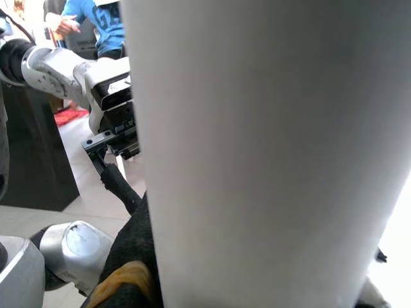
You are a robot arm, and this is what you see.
- camera-to-leg at (x=256, y=154) distance: 4 cm.
- Euclidean distance pixel (x=48, y=66) to the leg at (x=256, y=154): 33 cm.
- camera depth of pixel (x=77, y=275): 34 cm.
- measured depth of pixel (x=48, y=66): 30 cm.
